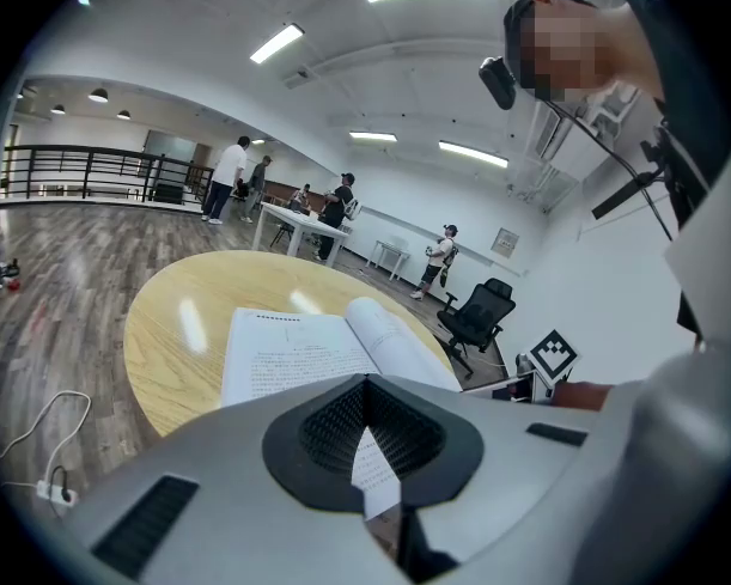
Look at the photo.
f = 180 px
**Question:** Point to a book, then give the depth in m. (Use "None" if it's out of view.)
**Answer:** (x=293, y=353), 0.21 metres

